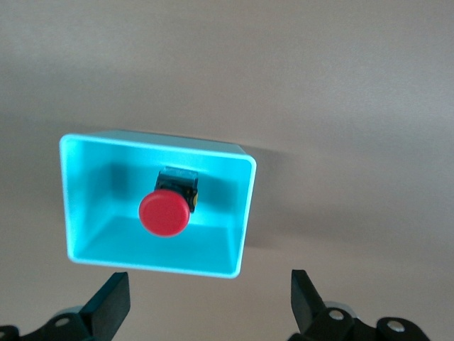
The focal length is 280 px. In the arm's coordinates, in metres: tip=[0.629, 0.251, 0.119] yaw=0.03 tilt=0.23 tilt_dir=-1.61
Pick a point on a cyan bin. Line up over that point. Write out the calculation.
Cyan bin: pixel (245, 214)
Where the gripper would land: (220, 195)
Gap right in the image ≈ 0.022 m
Gap up in the image ≈ 0.012 m (as if seen from straight overhead; perspective puts the point's pixel below the landing spot)
Image right, in the arm's axes = (cos(yaw), sin(yaw)) = (cos(0.03), sin(0.03)) = (1.000, 0.030)
Image up, in the arm's axes = (-sin(yaw), cos(yaw)) = (-0.030, 1.000)
Move = gap right × image right + gap up × image up = 0.022 × (1.000, 0.030) + 0.012 × (-0.030, 1.000) = (0.022, 0.013) m
New position = tip + move = (0.629, 0.251) + (0.022, 0.013) = (0.651, 0.264) m
Length of the move = √(0.022² + 0.013²) = 0.026 m
Lined up before moving (within 0.02 m)? 0.026 ≥ 0.02, so no
